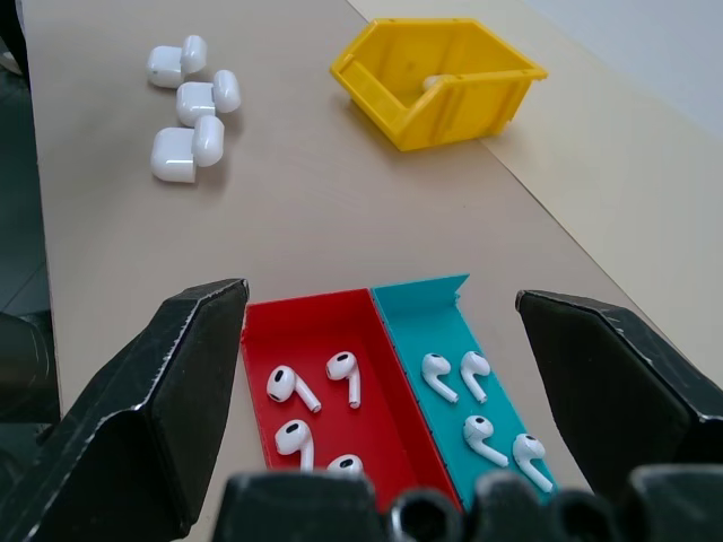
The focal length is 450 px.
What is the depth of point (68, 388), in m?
0.209
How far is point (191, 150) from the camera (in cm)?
31.4
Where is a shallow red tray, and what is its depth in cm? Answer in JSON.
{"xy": [297, 333], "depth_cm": 25.6}
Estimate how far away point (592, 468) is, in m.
0.074
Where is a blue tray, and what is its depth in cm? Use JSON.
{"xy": [425, 322], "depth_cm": 28.4}
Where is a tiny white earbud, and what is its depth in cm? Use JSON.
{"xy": [435, 366], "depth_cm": 25.6}
